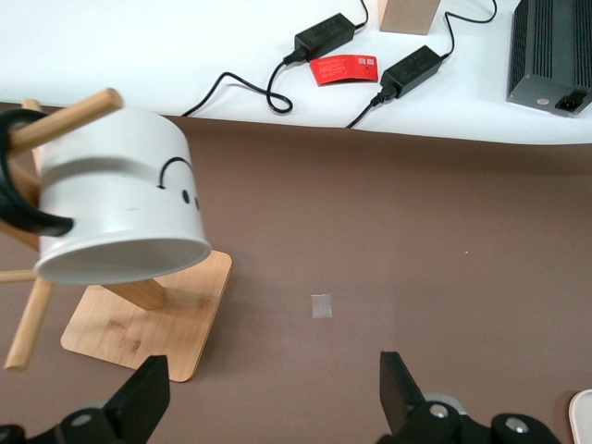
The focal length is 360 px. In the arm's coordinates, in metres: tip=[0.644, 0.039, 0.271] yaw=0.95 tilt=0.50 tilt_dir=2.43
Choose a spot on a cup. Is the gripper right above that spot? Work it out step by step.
Cup: at (117, 175)
Spot straight below the gripper: (281, 372)
Offset right in the picture ≈ -0.085 m
Offset up in the picture ≈ 0.093 m
Picture right, in the arm's axes = (cos(yaw), sin(yaw)) = (cos(0.95), sin(0.95)) = (0.582, 0.813)
Picture up, in the arm's axes = (-sin(yaw), cos(yaw)) = (-0.813, 0.582)
Move = offset right · picture right + offset up · picture up = -0.085 · (0.582, 0.813) + 0.093 · (-0.813, 0.582) = (-0.125, -0.015) m
Target = tip + move = (0.644, 0.039) + (-0.125, -0.015) = (0.519, 0.024) m
Distance to move = √((-0.125)² + (-0.015)²) = 0.126 m
Lined up (within 0.02 m)? 0.126 ≥ 0.02, so no
